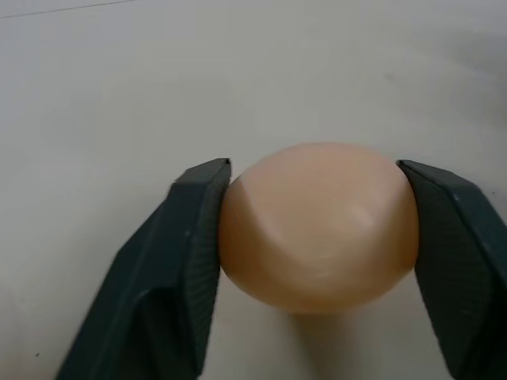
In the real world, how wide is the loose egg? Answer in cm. 4.3 cm
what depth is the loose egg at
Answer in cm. 7.7 cm
